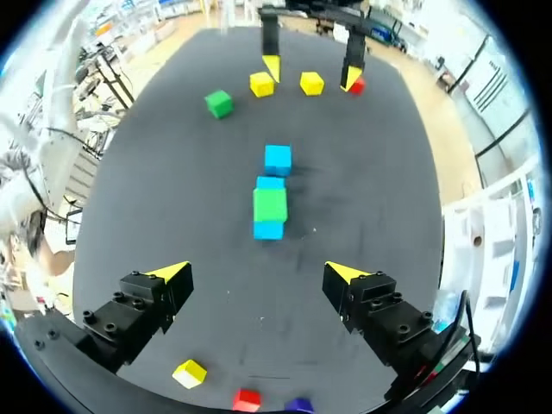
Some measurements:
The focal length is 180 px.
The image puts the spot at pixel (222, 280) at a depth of 201 millimetres.
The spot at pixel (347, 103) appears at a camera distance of 285 millimetres.
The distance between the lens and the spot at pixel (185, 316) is 184 millimetres.
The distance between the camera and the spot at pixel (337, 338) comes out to 179 millimetres.
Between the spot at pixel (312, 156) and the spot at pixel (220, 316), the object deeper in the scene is the spot at pixel (312, 156).
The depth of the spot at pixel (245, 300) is 195 millimetres.
